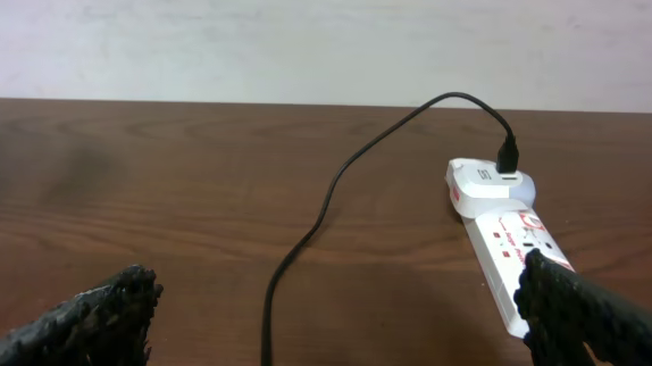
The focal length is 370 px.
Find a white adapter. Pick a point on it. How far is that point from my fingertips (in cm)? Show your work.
Where the fingertips would meet: pixel (325, 295), depth ≈ 9.5 cm
White adapter: pixel (492, 196), depth ≈ 32.5 cm
Forward = object depth - fingertip depth = 32.5 - 9.5 = 23.0 cm
Right of the fingertips ≈ 14.7 cm
Down from the fingertips ≈ -0.3 cm
Straight-line distance = √(forward² + right² + down²) = √(23.0² + 14.7² + (-0.3)²) = 27.3 cm
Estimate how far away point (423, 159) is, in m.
0.473
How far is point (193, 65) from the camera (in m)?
0.598
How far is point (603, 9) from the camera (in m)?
0.525
